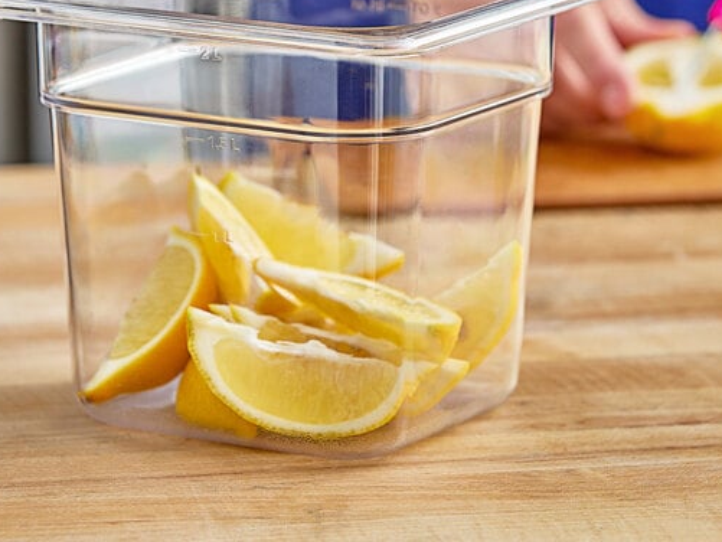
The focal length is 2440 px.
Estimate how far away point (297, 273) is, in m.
0.805
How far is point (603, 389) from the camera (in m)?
0.875
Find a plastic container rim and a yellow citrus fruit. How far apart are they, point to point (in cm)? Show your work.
Plastic container rim: pixel (290, 35), depth ≈ 77.3 cm
Yellow citrus fruit: pixel (294, 381), depth ≈ 80.0 cm
Difference in the image plane ≈ 11.3 cm
Depth difference = 80.0 - 77.3 = 2.7 cm
Distance = √(difference in the image plane² + depth difference²) = √(11.3² + 2.7²) = 11.6 cm
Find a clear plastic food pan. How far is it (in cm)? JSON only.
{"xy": [297, 186], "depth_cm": 82.9}
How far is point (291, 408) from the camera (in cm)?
80.4
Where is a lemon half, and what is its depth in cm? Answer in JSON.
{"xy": [698, 91], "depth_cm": 119.2}
